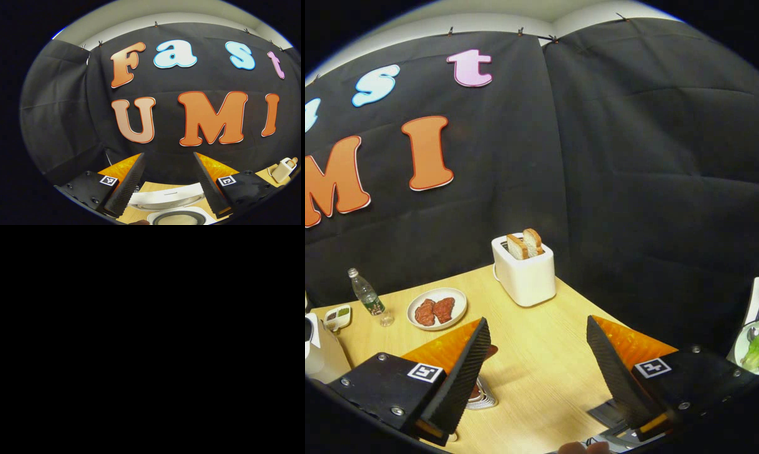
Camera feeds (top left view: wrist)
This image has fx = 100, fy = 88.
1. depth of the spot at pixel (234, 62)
31.8 centimeters
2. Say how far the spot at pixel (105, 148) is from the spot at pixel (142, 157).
76.8 centimeters
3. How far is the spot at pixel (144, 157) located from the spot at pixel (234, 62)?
60.0 centimeters
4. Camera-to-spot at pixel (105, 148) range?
74.9 centimeters
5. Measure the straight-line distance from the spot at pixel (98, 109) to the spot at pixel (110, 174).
74.3 centimeters
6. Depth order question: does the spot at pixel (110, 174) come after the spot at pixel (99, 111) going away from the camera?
no
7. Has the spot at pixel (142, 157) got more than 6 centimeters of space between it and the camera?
yes
